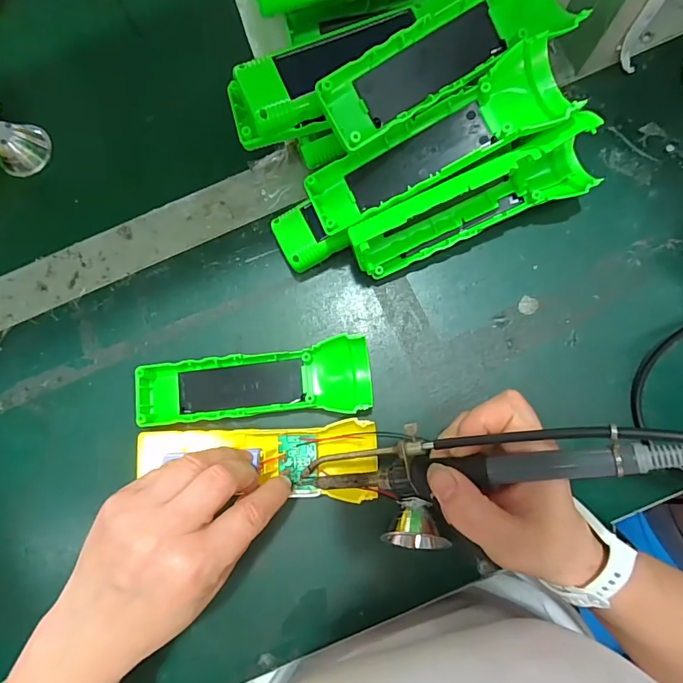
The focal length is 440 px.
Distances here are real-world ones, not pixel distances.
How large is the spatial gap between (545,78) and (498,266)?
11.9cm

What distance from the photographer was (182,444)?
0.299 metres

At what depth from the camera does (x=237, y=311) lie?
0.330 m

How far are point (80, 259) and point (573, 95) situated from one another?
0.398 metres

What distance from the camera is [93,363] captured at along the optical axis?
0.329m

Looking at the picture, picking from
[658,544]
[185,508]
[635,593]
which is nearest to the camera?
[185,508]

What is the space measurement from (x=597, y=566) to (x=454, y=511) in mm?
102

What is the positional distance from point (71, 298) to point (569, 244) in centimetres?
37.5

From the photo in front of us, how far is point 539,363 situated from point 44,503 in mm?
371

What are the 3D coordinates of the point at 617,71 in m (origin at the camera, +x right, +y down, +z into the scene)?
(0.207, -0.202, 0.330)

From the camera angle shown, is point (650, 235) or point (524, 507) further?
point (650, 235)

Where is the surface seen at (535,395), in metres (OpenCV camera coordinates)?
(0.138, 0.038, 0.314)

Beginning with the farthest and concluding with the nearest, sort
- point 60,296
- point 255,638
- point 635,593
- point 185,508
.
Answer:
point 60,296
point 255,638
point 635,593
point 185,508

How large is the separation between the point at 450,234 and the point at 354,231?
7.7cm

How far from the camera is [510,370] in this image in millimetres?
316

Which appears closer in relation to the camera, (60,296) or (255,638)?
(255,638)

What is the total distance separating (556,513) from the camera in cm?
22.9

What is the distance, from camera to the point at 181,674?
302 millimetres

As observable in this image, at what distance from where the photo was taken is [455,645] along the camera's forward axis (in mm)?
234

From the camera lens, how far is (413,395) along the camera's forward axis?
0.318m

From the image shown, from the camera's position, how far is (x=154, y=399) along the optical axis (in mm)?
322

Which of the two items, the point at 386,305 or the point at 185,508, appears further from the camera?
the point at 386,305

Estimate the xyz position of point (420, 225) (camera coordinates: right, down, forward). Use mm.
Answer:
(55, -81, 306)
